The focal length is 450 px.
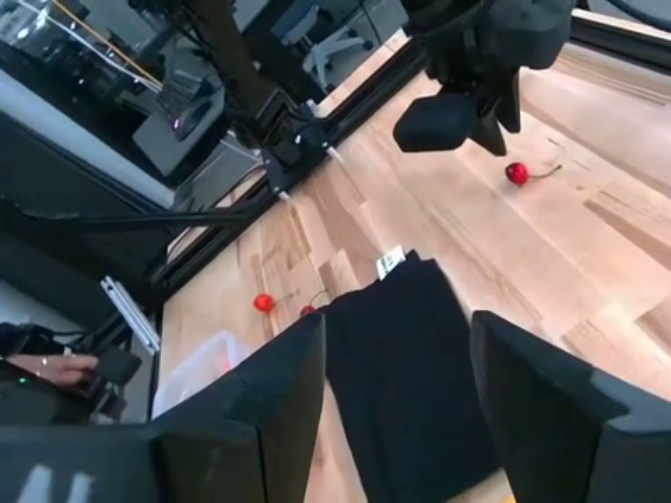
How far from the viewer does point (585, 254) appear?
0.37m

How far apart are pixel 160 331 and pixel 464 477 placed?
0.62 metres

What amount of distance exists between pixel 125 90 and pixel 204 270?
3.40m

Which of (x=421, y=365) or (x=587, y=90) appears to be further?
(x=587, y=90)

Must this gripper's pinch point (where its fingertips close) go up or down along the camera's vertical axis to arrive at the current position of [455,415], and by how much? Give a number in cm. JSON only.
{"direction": "down", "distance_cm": 11.0}

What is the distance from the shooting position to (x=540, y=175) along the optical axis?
1.459ft

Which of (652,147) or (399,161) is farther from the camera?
(399,161)

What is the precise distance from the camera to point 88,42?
3.36 metres

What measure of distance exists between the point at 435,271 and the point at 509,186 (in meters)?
0.12

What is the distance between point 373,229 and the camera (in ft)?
1.87

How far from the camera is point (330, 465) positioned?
1.361 ft

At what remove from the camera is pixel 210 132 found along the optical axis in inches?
45.97

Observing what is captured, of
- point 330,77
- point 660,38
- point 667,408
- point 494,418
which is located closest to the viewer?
point 667,408

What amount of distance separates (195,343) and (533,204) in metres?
0.52

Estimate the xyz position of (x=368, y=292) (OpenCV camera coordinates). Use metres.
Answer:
(0.036, 0.044, 0.488)

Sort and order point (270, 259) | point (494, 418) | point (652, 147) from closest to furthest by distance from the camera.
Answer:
point (494, 418) < point (652, 147) < point (270, 259)

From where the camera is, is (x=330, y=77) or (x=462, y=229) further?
(x=330, y=77)

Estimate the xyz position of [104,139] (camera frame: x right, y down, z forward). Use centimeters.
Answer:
(-177.8, -86.7, 359.8)

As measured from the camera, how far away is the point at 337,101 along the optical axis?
84.7 centimetres

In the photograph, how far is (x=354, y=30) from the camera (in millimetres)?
3431

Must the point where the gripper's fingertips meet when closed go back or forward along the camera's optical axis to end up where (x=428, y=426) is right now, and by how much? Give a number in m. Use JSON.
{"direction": "forward", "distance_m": 0.252}

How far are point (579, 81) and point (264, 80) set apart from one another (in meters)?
0.42

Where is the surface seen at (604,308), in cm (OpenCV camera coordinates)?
(20.3, 4.3, 33.2)

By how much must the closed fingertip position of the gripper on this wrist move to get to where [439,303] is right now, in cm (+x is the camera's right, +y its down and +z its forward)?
(8.2, 3.1, 32.0)

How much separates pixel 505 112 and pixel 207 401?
15.49 inches

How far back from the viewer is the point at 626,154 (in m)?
0.39

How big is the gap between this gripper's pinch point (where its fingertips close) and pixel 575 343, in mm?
282
